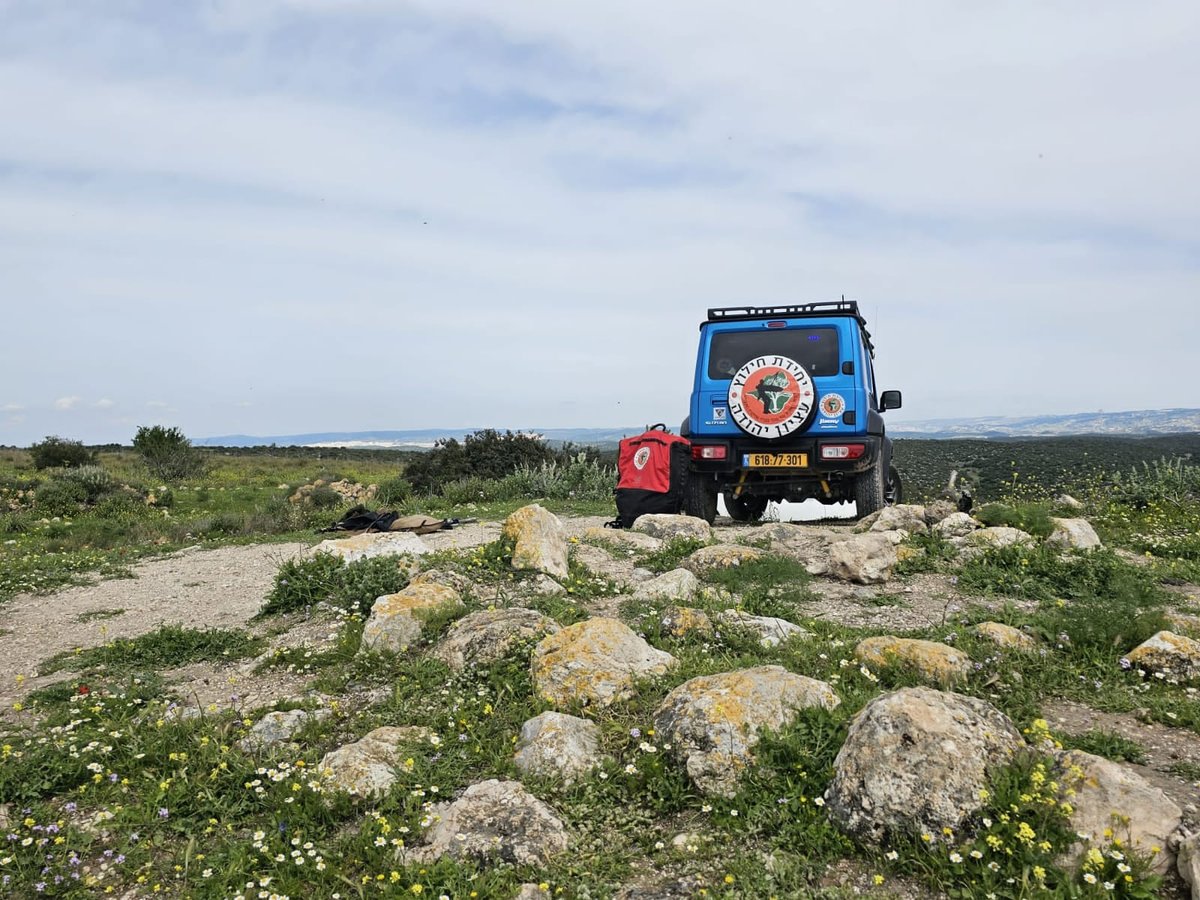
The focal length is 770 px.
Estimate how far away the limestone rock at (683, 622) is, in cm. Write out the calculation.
Opposite edges: (660, 623), (712, 623)
Physical size ≈ 37.8 cm
Size in the image = 712 − 660 = 52 px
Depth = focal length × physical size ÷ size in the image = 770 × 37.8 ÷ 52 = 559.7 cm
